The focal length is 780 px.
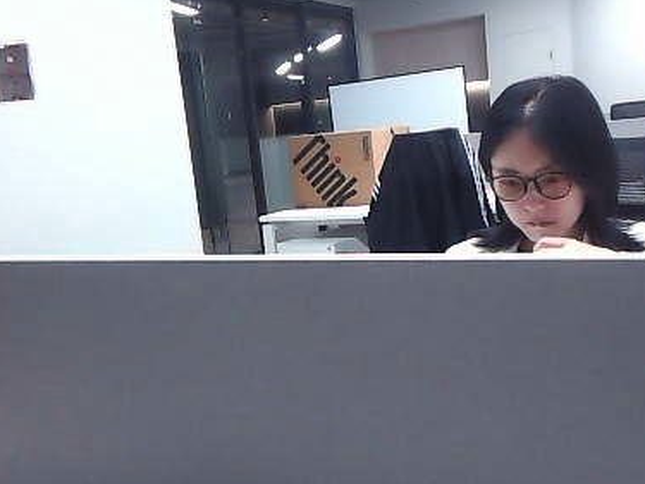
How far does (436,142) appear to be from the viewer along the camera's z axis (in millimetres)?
2985

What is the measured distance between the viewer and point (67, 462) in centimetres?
87.2

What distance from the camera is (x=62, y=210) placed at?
3079 mm

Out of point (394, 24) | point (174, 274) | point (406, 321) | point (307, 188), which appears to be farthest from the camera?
point (394, 24)

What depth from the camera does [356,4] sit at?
7.263 m

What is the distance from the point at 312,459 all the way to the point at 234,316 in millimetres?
144

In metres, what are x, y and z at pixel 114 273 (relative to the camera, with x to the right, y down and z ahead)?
(-0.204, 0.030, 0.786)

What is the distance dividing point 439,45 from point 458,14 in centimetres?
32.4

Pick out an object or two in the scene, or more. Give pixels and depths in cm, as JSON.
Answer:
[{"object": "divider panel", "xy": [403, 415], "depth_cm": 64.0}, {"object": "person", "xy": [549, 181], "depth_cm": 120.2}]

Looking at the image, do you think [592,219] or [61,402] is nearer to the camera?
[61,402]

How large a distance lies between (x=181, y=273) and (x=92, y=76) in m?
2.597

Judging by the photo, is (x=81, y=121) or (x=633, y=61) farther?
(x=633, y=61)

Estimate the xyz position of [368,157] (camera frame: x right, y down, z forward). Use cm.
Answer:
(25.2, -45.8, 423.2)

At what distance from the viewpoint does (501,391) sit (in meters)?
0.592

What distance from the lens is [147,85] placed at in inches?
127.37

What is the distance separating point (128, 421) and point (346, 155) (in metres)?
3.566

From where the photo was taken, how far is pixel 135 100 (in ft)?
10.532

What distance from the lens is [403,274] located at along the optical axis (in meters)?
0.619
